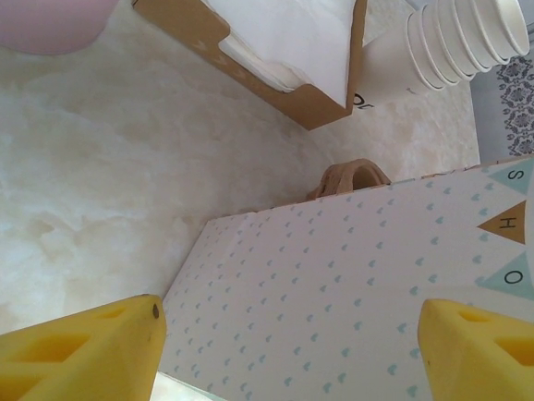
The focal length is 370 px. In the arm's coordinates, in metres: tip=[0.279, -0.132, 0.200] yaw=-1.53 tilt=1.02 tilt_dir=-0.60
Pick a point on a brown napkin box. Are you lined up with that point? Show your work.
Brown napkin box: pixel (278, 41)
Spot straight below the gripper: (81, 299)
Gap right in the picture ≈ 0.108 m
Gap up in the picture ≈ 0.216 m
Picture right, in the arm's axes = (cos(yaw), sin(yaw)) = (cos(-1.53), sin(-1.53)) = (0.041, -0.999)
Picture up, in the arm's axes = (-sin(yaw), cos(yaw)) = (0.999, 0.041)
Move = gap right * picture right + gap up * picture up = 0.108 * (0.041, -0.999) + 0.216 * (0.999, 0.041) = (0.220, -0.099) m
Target = tip + move = (0.279, -0.132) + (0.220, -0.099) = (0.499, -0.231) m
Length of the move = sqrt(0.220^2 + (-0.099)^2) = 0.241 m
Lined up (within 0.02 m)? 0.241 >= 0.02, so no
